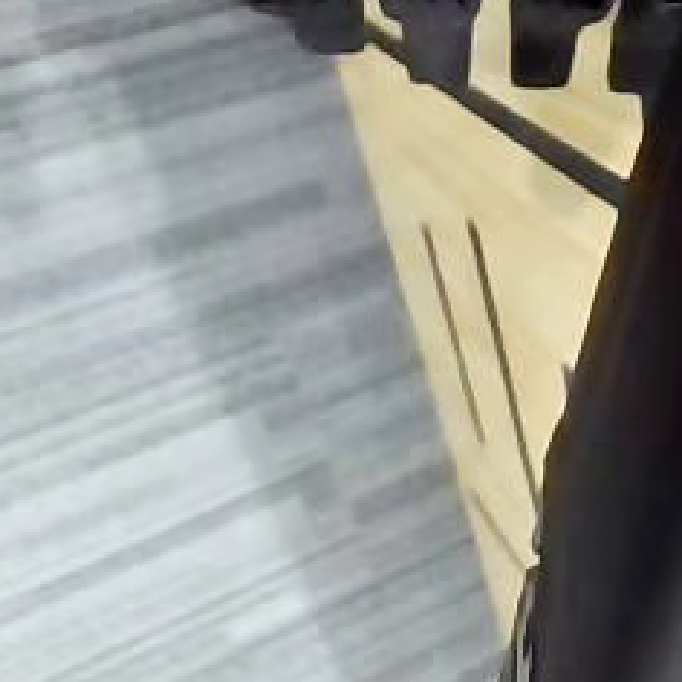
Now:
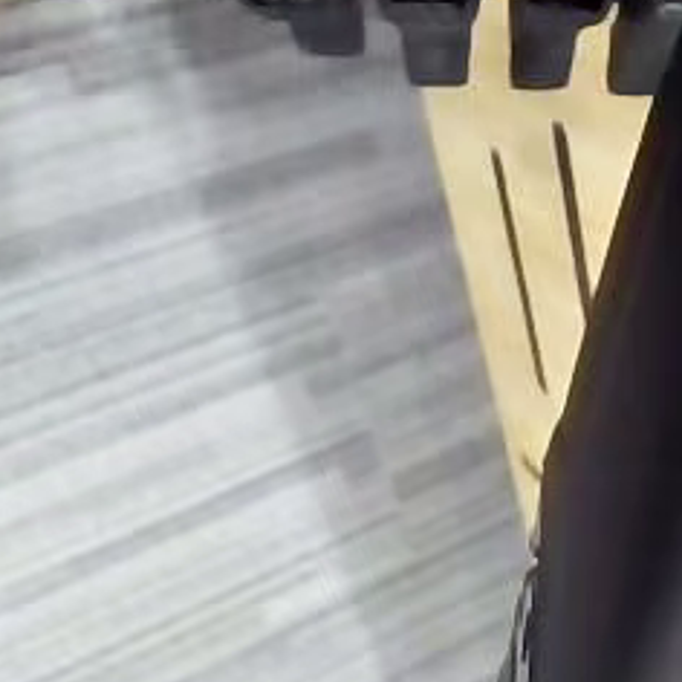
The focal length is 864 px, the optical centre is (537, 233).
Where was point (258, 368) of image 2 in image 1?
[216, 405]
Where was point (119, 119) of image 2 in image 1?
[70, 179]
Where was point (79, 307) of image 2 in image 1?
[37, 355]
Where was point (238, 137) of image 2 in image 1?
[188, 191]
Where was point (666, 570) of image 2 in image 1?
on the gripper
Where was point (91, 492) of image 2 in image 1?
[55, 524]
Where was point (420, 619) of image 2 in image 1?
[383, 632]
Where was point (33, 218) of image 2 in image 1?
out of view
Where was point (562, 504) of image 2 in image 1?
on the gripper
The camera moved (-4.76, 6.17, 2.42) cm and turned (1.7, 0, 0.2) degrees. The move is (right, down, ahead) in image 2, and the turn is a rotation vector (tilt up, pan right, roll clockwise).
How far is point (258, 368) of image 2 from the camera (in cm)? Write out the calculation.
Same point in image 1: (216, 405)
Lens distortion: small
With the camera's turn undone = (216, 405) rotated by (-1.7, 0, -0.2) degrees = (215, 433)
Parallax in y = 433 - 368 = 65 px
Pixels from centre = 433 - 233 = 200 px
Depth = (focal length * move down - pixels from centre * move ahead) / parallax = (864 * 6.17 - 200 * 2.42) / 65 = (5330.88 - 484) / 65 = 4846.88 / 65 = 74.6 cm
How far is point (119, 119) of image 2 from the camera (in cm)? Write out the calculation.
Same point in image 1: (70, 179)
Lens distortion: small
With the camera's turn undone = (70, 179) rotated by (-1.7, 0, -0.2) degrees = (71, 206)
Parallax in y = 206 - 119 = 87 px
Pixels from centre = 206 - 233 = -27 px
Depth = (focal length * move down - pixels from centre * move ahead) / parallax = (864 * 6.17 - (-27) * 2.42) / 87 = (5330.88 - (-65.34)) / 87 = 5396.22 / 87 = 62.0 cm
